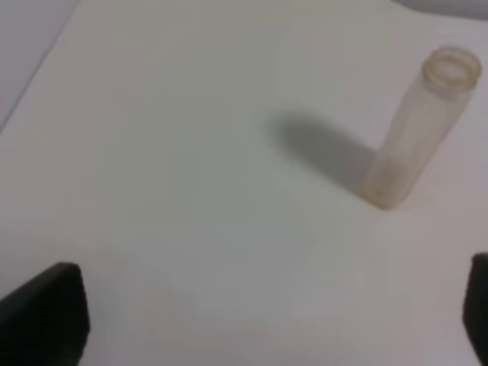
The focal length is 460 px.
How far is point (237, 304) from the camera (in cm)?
32.0
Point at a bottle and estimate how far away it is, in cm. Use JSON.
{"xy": [435, 103], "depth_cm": 30.0}
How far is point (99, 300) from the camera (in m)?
0.32
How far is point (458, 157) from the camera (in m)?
0.42
